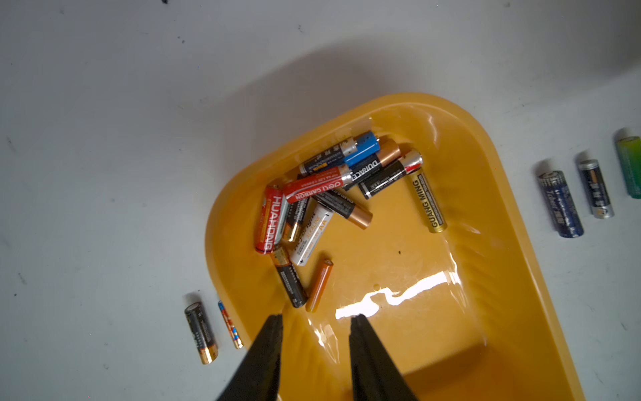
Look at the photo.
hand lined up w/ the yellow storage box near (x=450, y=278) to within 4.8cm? no
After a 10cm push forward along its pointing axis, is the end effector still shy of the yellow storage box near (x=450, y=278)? no
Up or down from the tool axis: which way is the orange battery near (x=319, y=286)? down
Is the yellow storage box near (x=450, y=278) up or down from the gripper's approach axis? down
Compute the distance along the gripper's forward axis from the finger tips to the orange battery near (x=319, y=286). approx. 7cm
